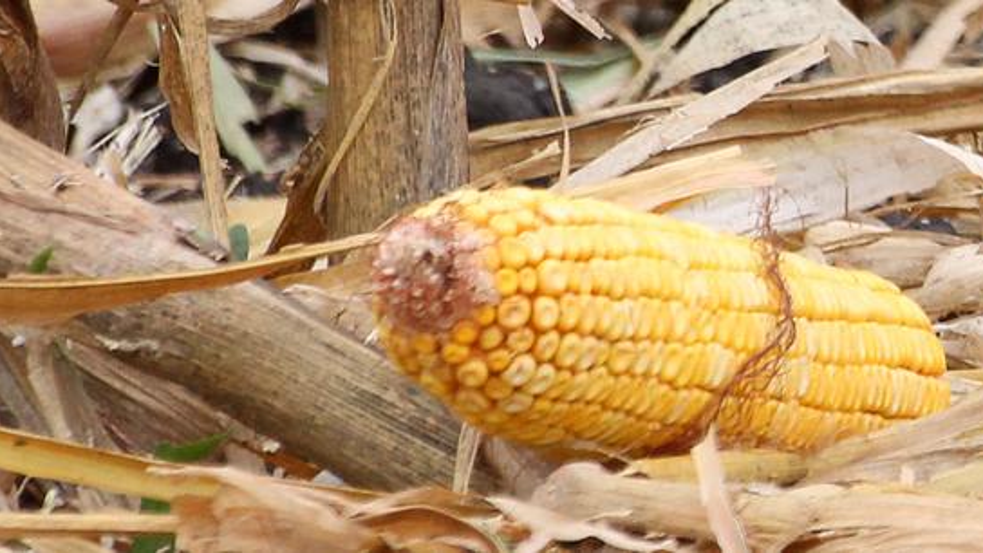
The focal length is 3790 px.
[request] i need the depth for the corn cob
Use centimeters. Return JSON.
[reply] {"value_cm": 83.6}
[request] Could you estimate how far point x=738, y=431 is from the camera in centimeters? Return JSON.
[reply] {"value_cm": 87.4}
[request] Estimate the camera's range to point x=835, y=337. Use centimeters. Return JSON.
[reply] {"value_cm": 89.6}
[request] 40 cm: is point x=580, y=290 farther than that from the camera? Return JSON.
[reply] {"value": true}
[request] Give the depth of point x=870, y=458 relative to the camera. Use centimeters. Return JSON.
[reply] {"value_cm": 87.0}
